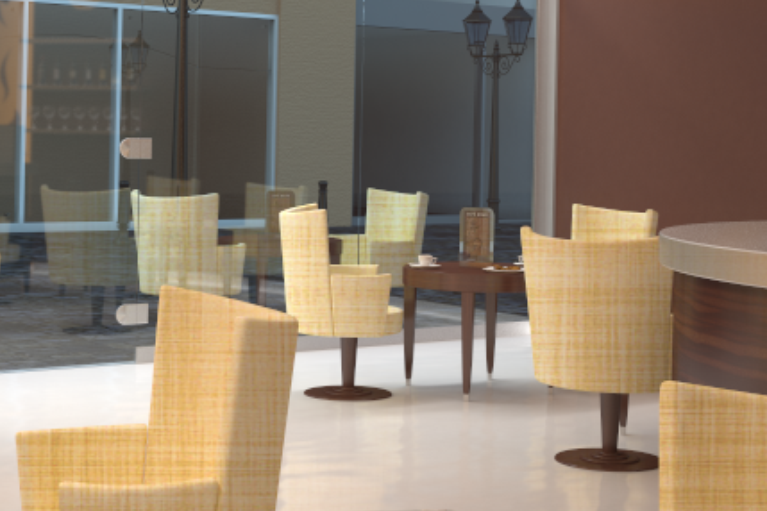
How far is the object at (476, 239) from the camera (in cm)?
888.6
